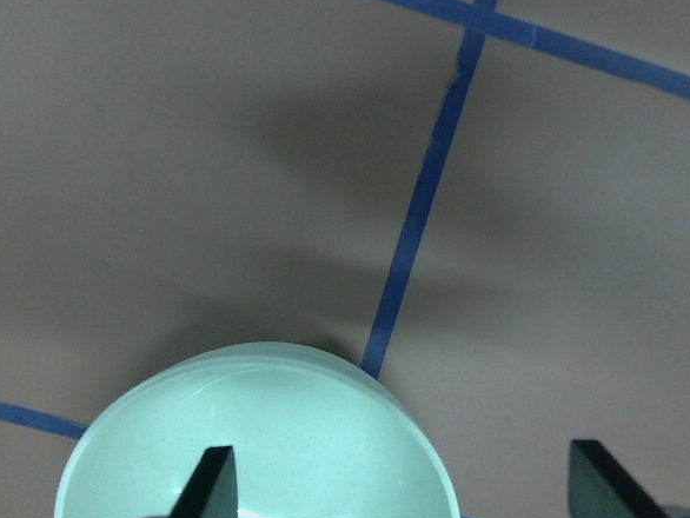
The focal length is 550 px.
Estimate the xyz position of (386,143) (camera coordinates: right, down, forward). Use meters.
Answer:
(0.018, -0.050, 0.236)

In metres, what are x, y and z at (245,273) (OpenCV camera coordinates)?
(-0.045, 0.007, 0.248)

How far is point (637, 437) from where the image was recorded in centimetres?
26.2

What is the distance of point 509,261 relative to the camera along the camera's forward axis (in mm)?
246

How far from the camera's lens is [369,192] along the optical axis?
24.0 centimetres

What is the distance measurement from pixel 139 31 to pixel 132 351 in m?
0.141

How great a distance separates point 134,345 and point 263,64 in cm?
13.9

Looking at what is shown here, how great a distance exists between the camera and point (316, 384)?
247mm

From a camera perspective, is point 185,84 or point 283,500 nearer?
point 185,84

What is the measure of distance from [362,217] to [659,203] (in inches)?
5.24

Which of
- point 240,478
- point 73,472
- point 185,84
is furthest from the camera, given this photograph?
point 240,478

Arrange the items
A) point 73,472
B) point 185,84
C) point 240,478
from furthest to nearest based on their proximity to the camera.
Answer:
1. point 240,478
2. point 185,84
3. point 73,472

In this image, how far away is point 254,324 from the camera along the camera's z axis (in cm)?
25.2

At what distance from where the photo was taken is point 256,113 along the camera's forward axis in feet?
0.767

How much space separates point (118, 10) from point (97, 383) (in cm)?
16.5

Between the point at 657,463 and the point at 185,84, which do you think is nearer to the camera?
the point at 185,84

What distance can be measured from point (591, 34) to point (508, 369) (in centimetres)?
15.1

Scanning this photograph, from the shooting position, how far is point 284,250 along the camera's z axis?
0.245 meters

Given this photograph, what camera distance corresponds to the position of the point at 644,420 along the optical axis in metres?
0.260

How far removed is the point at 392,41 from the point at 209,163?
93mm

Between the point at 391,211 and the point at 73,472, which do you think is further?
the point at 391,211

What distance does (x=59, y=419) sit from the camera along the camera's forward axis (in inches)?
10.31

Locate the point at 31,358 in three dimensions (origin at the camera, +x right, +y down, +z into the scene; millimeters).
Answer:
(-145, 46, 256)
